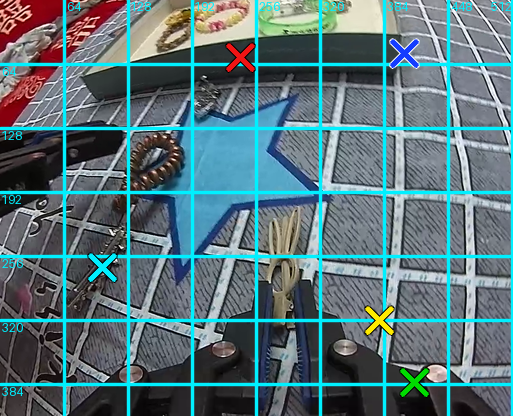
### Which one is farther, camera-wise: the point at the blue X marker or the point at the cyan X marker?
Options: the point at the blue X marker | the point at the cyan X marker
the point at the blue X marker

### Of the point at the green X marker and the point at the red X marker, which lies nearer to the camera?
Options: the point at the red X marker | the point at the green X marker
the point at the green X marker

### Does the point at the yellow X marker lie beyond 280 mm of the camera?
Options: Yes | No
No

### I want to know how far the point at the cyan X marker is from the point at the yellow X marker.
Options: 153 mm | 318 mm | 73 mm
153 mm

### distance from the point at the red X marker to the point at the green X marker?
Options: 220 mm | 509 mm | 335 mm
220 mm

